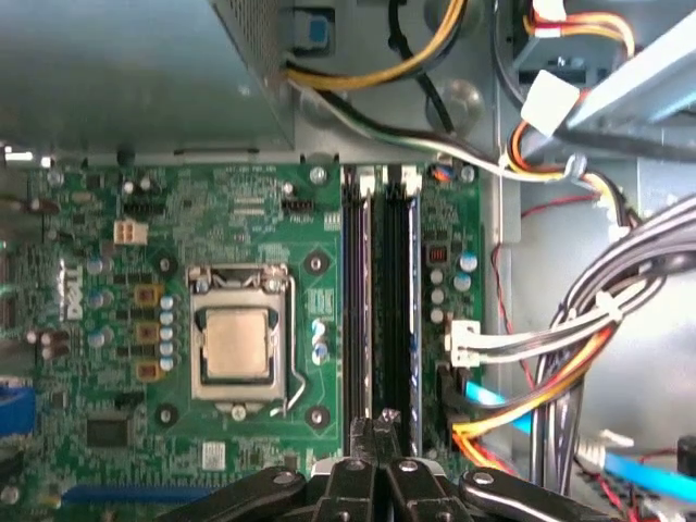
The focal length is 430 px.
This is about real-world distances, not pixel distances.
Q1. Now find how far pixel [656, 237] is from pixel [567, 53]. Tell me briefly.
A1. roughly 10.1 cm

Q2. Which sits further from the lens, pixel [35, 431] or pixel [364, 442]? Tell me briefly.
A2. The more distant is pixel [35, 431].

Q3. Depth-wise, which is further back, pixel [567, 53] or pixel [678, 260]? Tell me briefly.
A3. pixel [567, 53]

